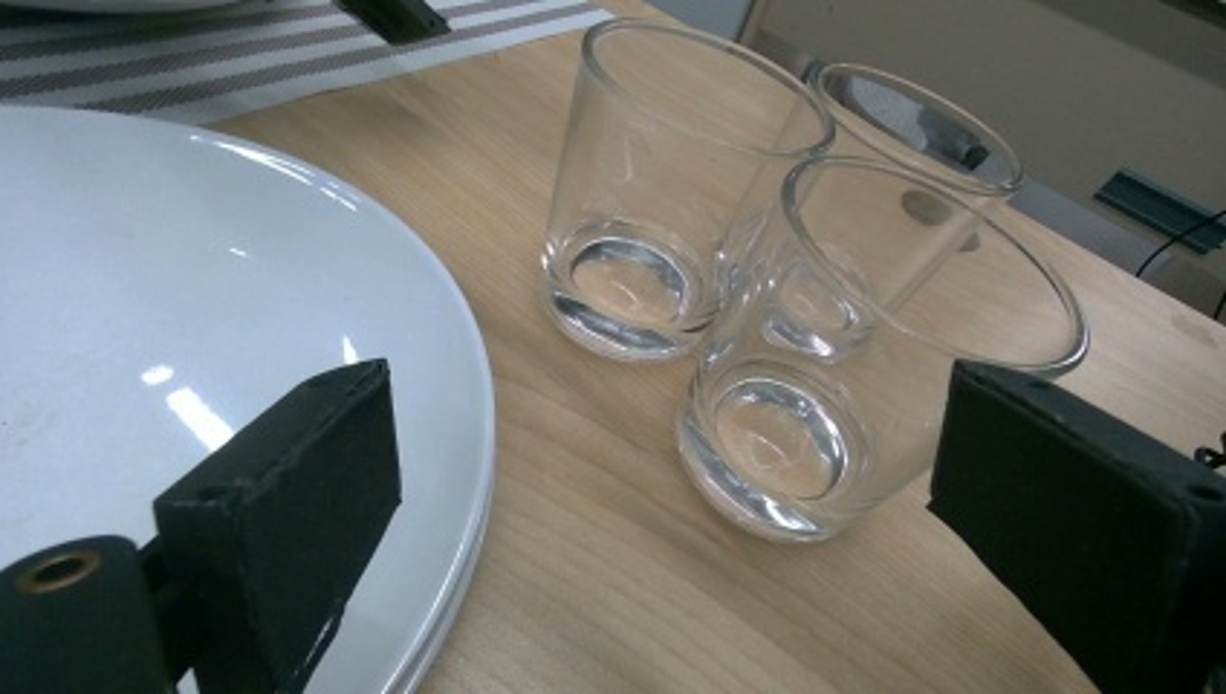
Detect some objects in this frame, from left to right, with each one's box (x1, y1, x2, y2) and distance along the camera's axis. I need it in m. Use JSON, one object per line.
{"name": "white plate", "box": [0, 107, 494, 691], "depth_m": 0.172}
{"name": "striped cloth placemat", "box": [0, 0, 610, 124], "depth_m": 0.261}
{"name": "clear drinking glass", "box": [544, 20, 833, 361], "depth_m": 0.153}
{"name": "clear drinking glass", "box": [677, 156, 1087, 541], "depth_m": 0.142}
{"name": "clear drinking glass", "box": [807, 64, 1024, 208], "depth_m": 0.223}

